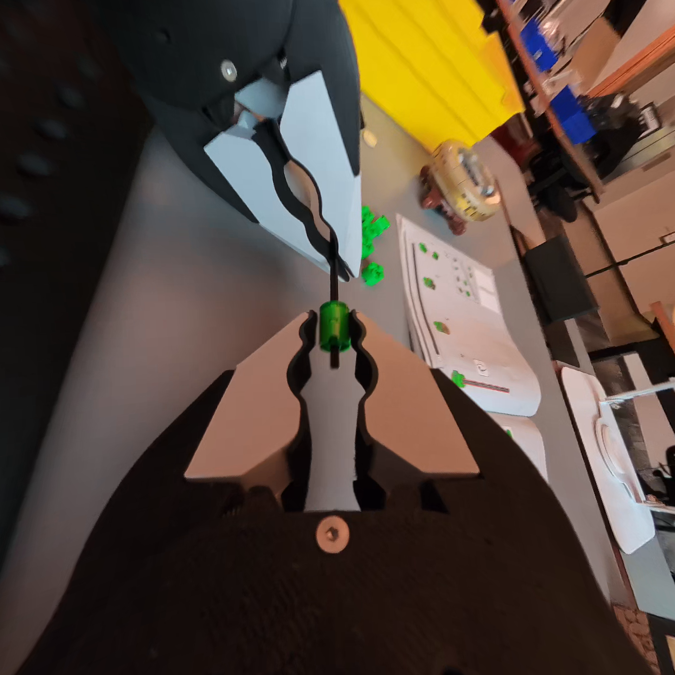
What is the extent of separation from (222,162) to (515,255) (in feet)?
1.591

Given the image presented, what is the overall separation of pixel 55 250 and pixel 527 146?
13.173 ft

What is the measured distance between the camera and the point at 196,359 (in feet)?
0.465

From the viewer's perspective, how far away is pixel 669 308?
15.120ft

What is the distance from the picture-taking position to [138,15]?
0.329 ft

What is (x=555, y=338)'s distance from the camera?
0.446 metres

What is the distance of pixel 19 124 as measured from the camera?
0.113 metres

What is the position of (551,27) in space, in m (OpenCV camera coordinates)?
(1.544, -2.234, 2.044)

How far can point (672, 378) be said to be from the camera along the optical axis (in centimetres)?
121.3

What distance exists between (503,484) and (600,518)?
1.370 ft

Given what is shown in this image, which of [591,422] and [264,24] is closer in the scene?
[264,24]

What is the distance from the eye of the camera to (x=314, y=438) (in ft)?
0.537

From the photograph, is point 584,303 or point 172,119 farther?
point 584,303

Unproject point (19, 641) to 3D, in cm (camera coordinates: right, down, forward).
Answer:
(-9.8, 9.3, 8.7)

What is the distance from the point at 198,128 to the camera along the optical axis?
127 millimetres

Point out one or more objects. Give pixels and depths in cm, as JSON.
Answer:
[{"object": "small yellow-brown model", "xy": [462, 186], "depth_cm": 29.4}, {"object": "white tray", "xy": [606, 474], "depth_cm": 37.2}, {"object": "open instruction booklet", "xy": [471, 328], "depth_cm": 29.8}, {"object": "grey table", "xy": [182, 292], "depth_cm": 14.9}, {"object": "yellow box", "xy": [419, 65], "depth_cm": 31.2}]

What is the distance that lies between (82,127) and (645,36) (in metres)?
7.045

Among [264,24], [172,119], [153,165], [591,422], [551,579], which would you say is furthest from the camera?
[591,422]
